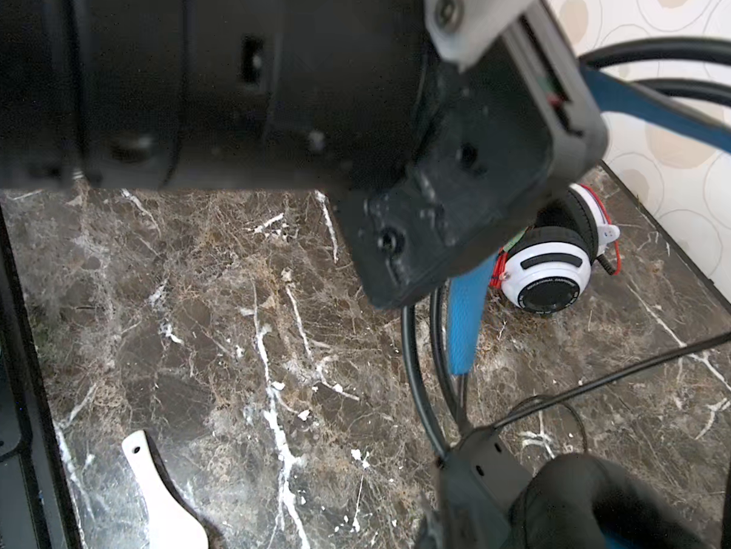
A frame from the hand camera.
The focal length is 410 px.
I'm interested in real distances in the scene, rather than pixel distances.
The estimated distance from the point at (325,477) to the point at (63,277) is 33.8 cm.
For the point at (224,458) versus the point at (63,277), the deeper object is the point at (63,277).
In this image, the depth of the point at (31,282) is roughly 49.6 cm.
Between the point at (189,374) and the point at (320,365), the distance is 12.3 cm.
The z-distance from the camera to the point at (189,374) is 44.1 cm.
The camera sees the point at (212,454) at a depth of 40.3 cm.
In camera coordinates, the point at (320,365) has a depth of 43.8 cm.
